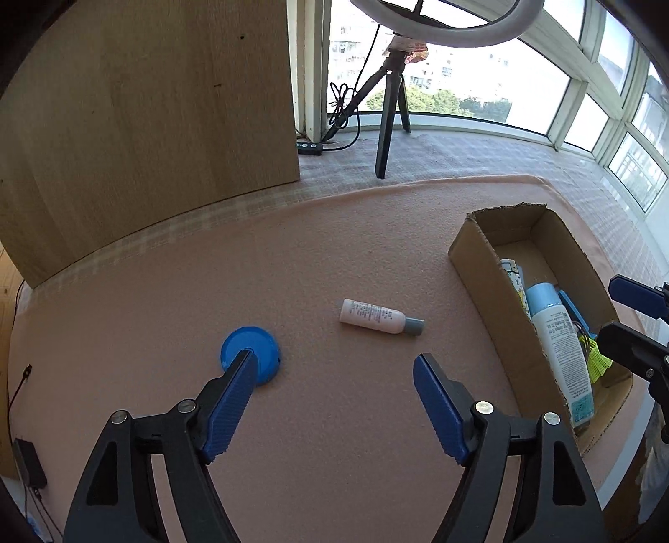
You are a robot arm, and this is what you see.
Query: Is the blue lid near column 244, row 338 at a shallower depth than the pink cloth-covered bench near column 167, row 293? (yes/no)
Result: Yes.
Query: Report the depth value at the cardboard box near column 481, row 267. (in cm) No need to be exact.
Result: The cardboard box near column 481, row 267 sits about 21 centimeters away.
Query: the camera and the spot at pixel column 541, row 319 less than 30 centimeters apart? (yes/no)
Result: Yes.
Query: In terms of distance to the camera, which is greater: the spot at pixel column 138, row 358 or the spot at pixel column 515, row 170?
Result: Farther: the spot at pixel column 515, row 170
